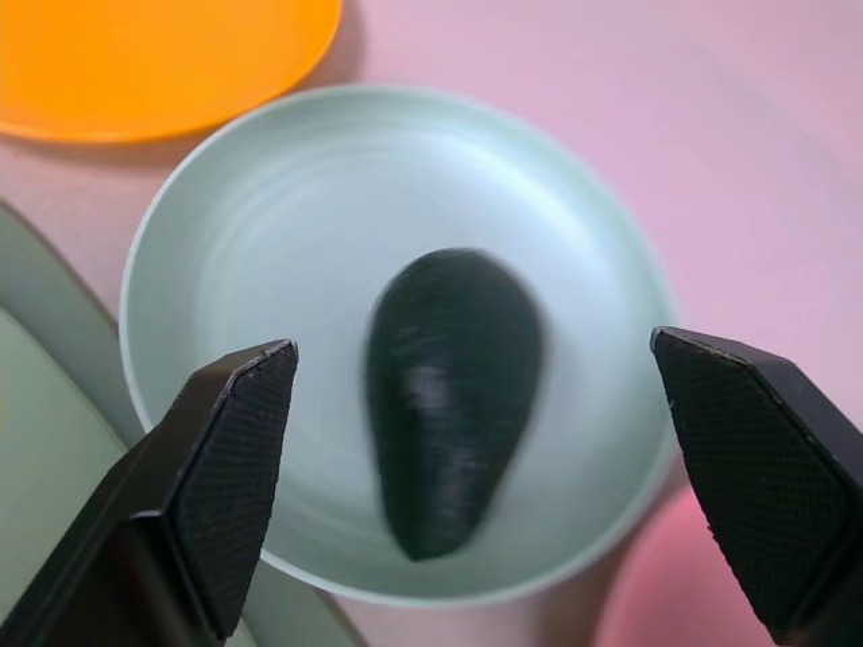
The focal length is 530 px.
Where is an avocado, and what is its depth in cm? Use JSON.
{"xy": [453, 411], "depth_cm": 14.0}
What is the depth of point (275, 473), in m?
0.09
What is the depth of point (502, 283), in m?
0.16
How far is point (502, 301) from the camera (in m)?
0.16
